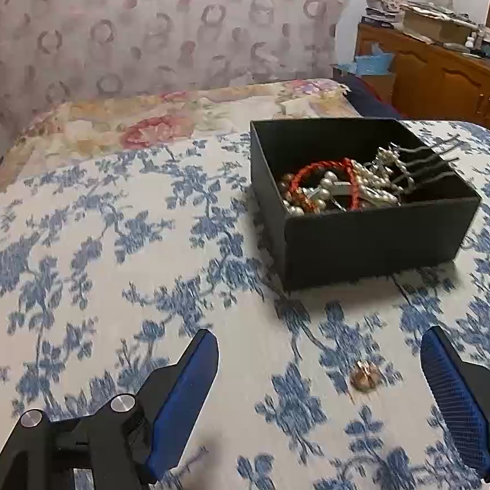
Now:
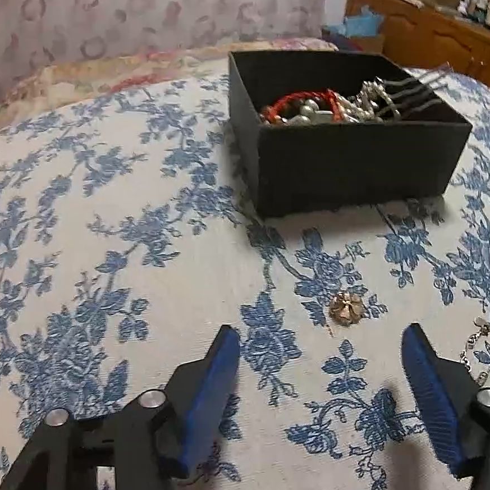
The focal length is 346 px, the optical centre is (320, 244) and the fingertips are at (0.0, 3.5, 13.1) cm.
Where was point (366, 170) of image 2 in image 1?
[383, 247]
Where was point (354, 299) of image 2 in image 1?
[372, 368]
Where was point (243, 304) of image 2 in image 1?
[273, 374]
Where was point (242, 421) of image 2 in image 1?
[275, 477]
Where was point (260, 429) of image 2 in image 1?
[292, 483]
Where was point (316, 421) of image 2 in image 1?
[339, 475]
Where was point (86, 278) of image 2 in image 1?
[126, 346]
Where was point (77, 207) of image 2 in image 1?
[111, 273]
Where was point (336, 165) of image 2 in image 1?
[356, 244]
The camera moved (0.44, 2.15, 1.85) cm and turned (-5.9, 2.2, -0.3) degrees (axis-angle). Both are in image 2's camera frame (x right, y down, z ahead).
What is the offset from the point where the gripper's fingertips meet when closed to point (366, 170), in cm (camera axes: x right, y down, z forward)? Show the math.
Match in image 1: (383, 247)
Lens distortion: small
Corrected for the turn = (383, 247) rotated by (5.9, -2.2, 0.3) degrees = (370, 212)
Shift in y = 212 - 170 = 42 px
Pixels from centre = 212 - 244 = -32 px
Depth = (focal length * move down - pixels from centre * move ahead) / shift = (346 * 2.15 - (-32) * 1.85) / 42 = (743.9 - (-59.2)) / 42 = 803.1 / 42 = 19.1 cm
Right of the camera = (x - centre x) * depth / focal length = (366 - 320) * 19.1 / 346 = 2.5 cm
Down from the camera = (y - centre y) * depth / focal length = (170 - 244) * 19.1 / 346 = -4.1 cm
From the fingertips = (right, down, depth) - fingertips = (2.5, -4.1, 19.1) - (0.0, 3.5, 13.1) = (2.5, -7.6, 6.0) cm
Would the fingertips close on that exact spot? no
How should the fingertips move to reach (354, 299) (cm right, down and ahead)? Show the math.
Match in image 1: (372, 368)
Lens distortion: too large to triangulate
Depth by eye ~ 15.9 cm
Right of the camera = (x - centre x) * depth / focal length = (354 - 320) * 15.9 / 346 = 1.6 cm
Down from the camera = (y - centre y) * depth / focal length = (299 - 244) * 15.9 / 346 = 2.5 cm
From the fingertips = (right, down, depth) - fingertips = (1.6, 2.5, 15.9) - (0.0, 3.5, 13.1) = (1.6, -1.0, 2.8) cm
Would the fingertips close on that exact spot? no
